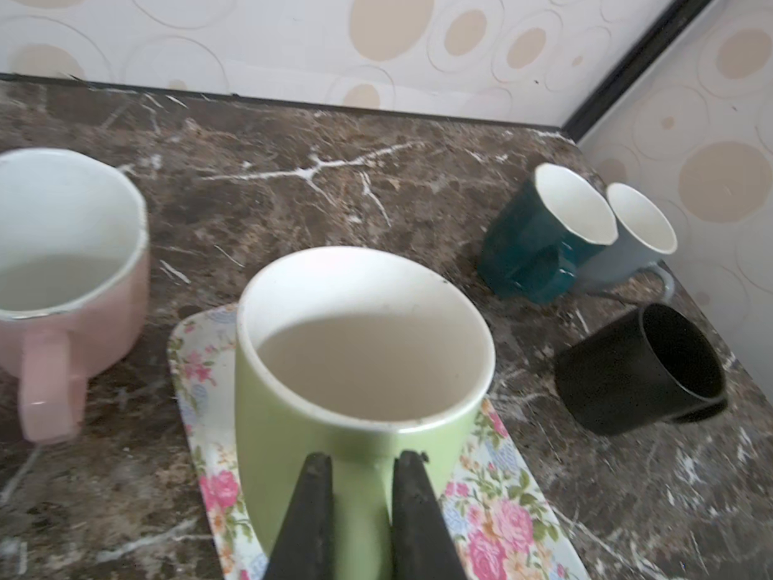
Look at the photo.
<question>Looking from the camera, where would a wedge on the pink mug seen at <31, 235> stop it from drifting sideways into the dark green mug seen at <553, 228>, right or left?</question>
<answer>right</answer>
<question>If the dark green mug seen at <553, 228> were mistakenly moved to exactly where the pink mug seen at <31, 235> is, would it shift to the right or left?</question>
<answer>left</answer>
